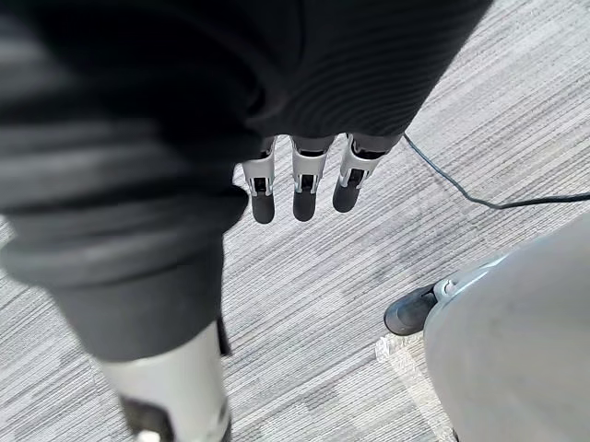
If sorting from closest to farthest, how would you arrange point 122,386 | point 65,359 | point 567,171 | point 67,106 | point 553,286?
point 67,106 → point 122,386 → point 553,286 → point 567,171 → point 65,359

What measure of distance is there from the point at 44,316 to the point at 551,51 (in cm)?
139.5

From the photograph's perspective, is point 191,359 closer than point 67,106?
No

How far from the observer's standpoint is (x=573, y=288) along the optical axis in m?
0.119

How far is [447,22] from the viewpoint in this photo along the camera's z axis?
0.047 meters

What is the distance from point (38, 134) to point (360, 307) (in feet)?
1.896

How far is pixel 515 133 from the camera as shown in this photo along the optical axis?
21.02 inches

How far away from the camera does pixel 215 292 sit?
67 mm

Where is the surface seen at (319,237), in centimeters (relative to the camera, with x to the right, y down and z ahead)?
(7.1, 1.2, 60.3)

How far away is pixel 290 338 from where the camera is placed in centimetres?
58.8

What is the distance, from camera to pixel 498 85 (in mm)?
553

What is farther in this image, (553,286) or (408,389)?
(408,389)

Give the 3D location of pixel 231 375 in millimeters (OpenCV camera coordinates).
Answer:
(-120, 316, 611)

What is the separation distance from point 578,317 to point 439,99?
59.1 cm

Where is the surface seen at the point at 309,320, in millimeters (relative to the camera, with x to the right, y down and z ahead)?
(47, 188, 583)

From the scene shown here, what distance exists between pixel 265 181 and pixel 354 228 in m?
0.458

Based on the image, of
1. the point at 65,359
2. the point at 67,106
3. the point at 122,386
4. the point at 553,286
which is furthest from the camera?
the point at 65,359

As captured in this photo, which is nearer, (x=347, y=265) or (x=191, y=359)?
(x=191, y=359)

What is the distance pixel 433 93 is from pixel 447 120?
2.59 inches

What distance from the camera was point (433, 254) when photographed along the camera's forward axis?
54.0cm

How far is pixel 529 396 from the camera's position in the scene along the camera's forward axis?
13.2 cm

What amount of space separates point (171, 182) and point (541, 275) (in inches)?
6.88

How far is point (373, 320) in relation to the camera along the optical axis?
0.550m
